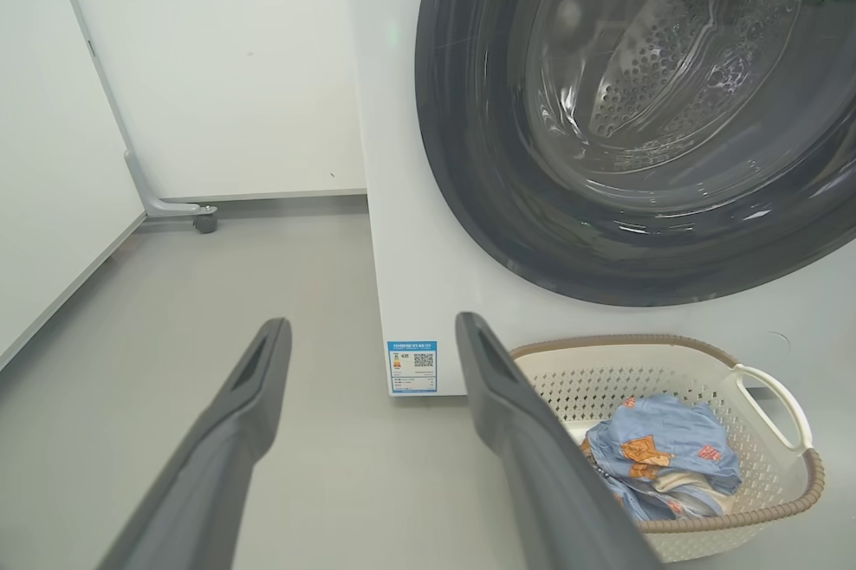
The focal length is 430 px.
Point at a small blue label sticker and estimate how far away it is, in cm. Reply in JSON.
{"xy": [411, 354], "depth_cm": 56.0}
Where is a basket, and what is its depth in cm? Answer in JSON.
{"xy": [600, 369], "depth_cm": 53.2}
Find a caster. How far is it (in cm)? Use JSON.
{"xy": [204, 222], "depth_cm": 107.6}
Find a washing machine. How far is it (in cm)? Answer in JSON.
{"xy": [638, 103], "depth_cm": 41.3}
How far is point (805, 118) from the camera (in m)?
0.379
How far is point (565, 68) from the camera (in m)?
0.391
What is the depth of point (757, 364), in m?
0.534
